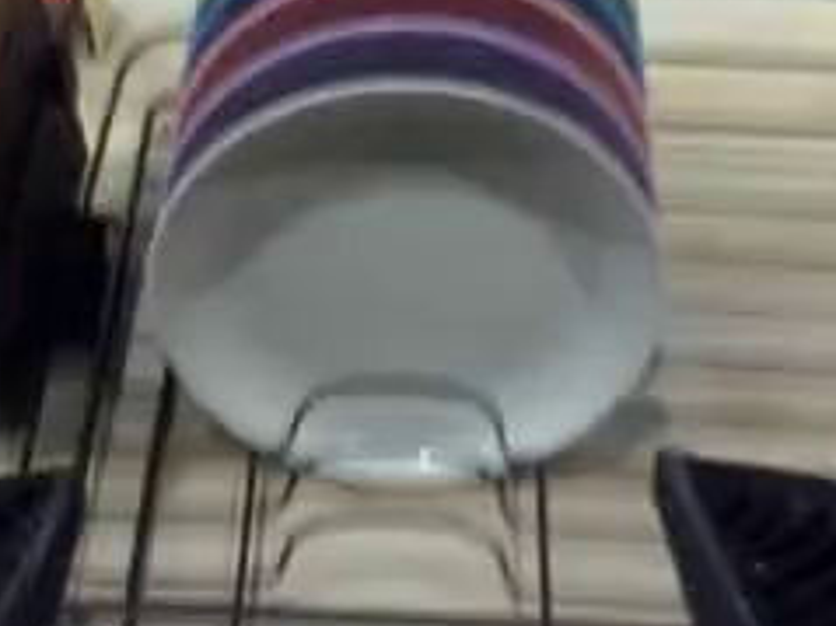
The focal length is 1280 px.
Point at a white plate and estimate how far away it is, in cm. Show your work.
Position in the image: (400, 306)
Opposite edges: (143, 297), (656, 260)
Size in pixels = sqrt((656 - 143)^2 + (297 - 260)^2) = 514 px
Actual size ≈ 17.4 cm
Depth = focal length * actual size / size in pixels = 1280 * 17.4 / 514 = 43.3 cm
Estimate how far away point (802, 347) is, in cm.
53.2
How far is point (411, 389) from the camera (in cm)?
47.7
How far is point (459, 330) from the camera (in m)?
0.462
